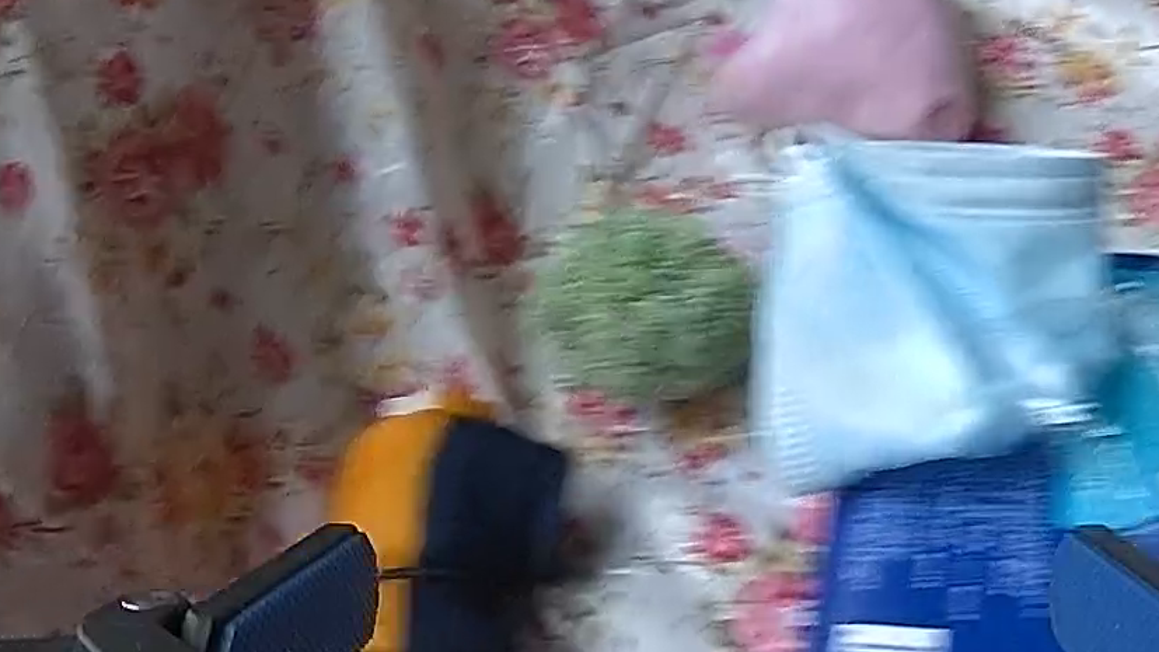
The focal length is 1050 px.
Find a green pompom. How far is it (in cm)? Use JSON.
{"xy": [636, 304], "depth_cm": 28.7}
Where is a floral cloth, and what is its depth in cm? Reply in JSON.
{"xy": [208, 133], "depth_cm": 27.8}
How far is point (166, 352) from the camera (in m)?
0.260
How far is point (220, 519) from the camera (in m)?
0.269
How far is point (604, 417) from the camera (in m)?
0.318
